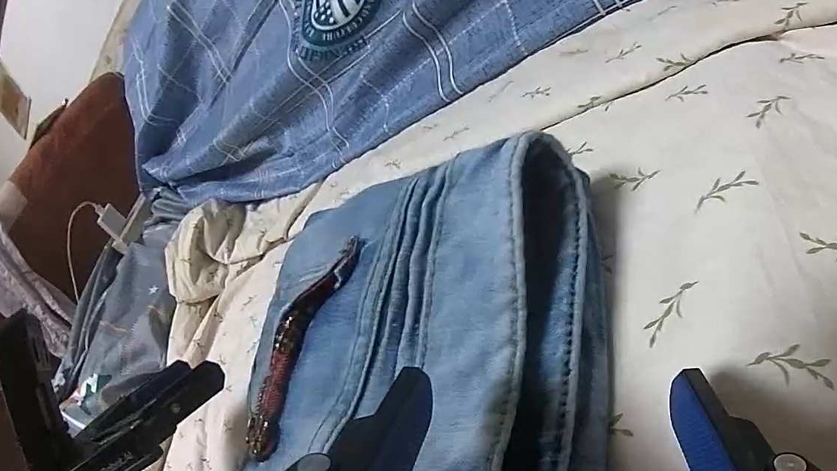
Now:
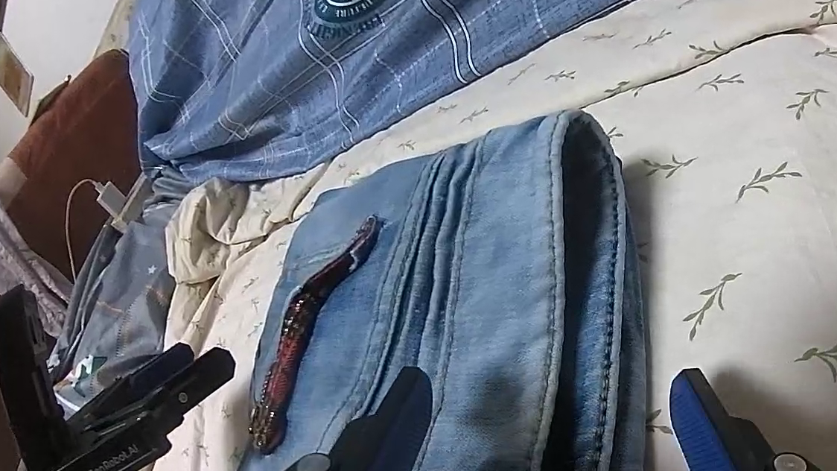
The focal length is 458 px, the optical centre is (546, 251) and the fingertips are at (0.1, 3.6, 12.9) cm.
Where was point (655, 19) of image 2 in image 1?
[628, 32]
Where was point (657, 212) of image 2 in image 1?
[623, 225]
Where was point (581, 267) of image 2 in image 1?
[543, 281]
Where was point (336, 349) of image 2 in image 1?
[323, 361]
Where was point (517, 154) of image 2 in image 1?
[482, 176]
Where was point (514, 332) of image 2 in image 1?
[480, 343]
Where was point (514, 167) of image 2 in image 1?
[479, 188]
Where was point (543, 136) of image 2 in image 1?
[505, 158]
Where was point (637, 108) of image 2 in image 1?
[606, 123]
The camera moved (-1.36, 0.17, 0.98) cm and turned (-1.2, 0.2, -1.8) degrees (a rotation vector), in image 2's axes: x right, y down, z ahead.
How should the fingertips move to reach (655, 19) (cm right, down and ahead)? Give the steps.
Same point in image 1: (628, 32)
Lens distortion: too large to triangulate
Depth ≈ 27.8 cm
Right of the camera ≈ 7.5 cm
Down from the camera ≈ -15.9 cm
Offset = (right, down, depth) − fingertips = (7.5, -15.9, 27.8) − (0.1, 3.6, 12.9) = (7.4, -19.5, 14.9) cm
Would the fingertips close on that exact spot? no
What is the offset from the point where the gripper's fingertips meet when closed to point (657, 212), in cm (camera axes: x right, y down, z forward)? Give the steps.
Same point in image 1: (623, 225)
Lens distortion: small
With the camera's turn undone = (623, 225) rotated by (1.2, -0.2, 1.8) degrees = (622, 218)
Disparity in x = 622 − 657 = -35 px
Pixels from centre = 622 − 546 = 76 px
Depth = (focal length × move right − pixels from centre × move ahead) / disparity = (458 × (-1.36) − 76 × 0.98) / (-35) = (-622.88 − 74.48) / (-35) = -697.36 / (-35) = 19.9 cm
Right of the camera ≈ 5.0 cm
Down from the camera ≈ -1.7 cm
Offset = (right, down, depth) − fingertips = (5.0, -1.7, 19.9) − (0.1, 3.6, 12.9) = (4.9, -5.3, 7.0) cm
Would the fingertips close on that exact spot? no
